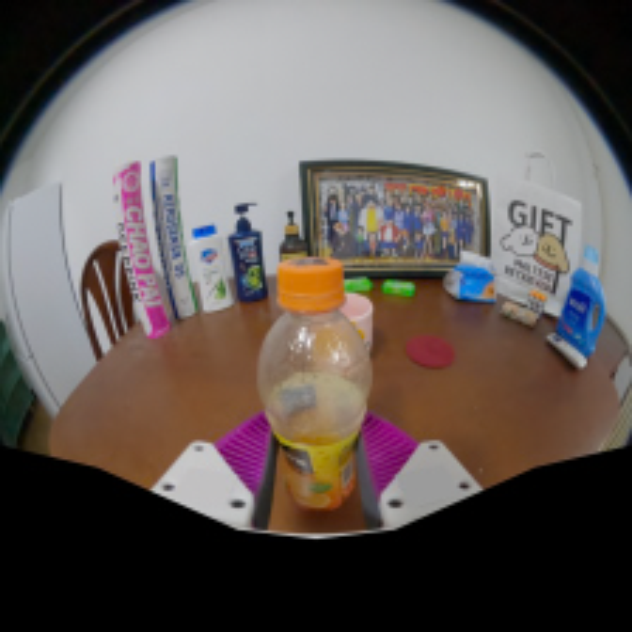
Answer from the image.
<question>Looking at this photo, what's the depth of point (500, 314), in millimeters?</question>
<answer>Roughly 483 millimeters.</answer>
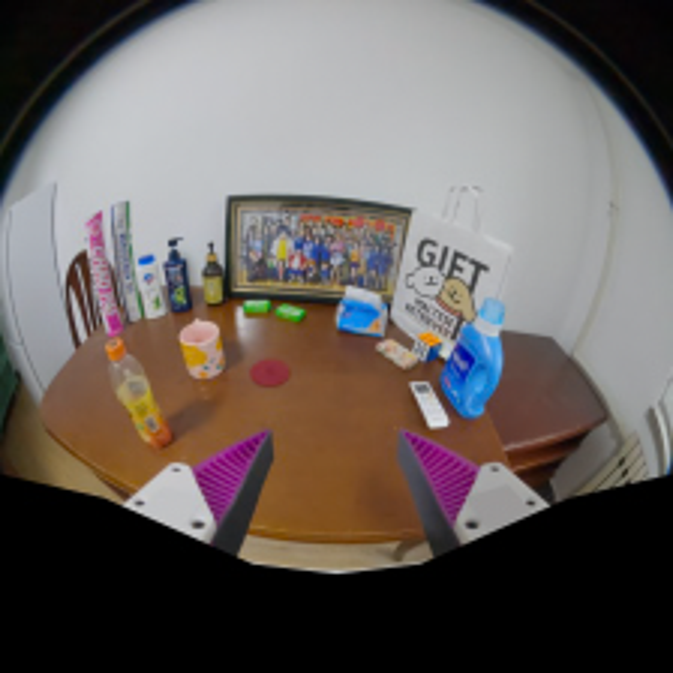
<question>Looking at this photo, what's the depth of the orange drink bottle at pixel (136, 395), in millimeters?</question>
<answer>Roughly 294 millimeters.</answer>
